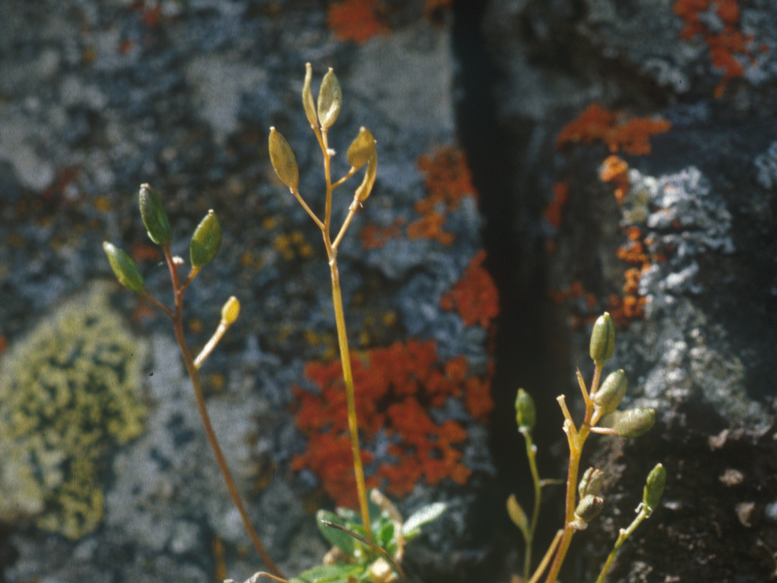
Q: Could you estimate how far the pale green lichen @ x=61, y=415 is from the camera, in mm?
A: 109 millimeters
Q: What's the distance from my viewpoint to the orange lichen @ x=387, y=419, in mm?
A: 103 millimeters
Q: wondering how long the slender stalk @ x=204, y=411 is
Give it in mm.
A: 33 millimeters
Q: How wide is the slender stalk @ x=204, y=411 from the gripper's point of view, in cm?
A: 0.1 centimeters
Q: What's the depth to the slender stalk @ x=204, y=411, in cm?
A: 7.9 centimeters
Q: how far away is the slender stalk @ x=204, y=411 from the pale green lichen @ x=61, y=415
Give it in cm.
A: 3.8 centimeters
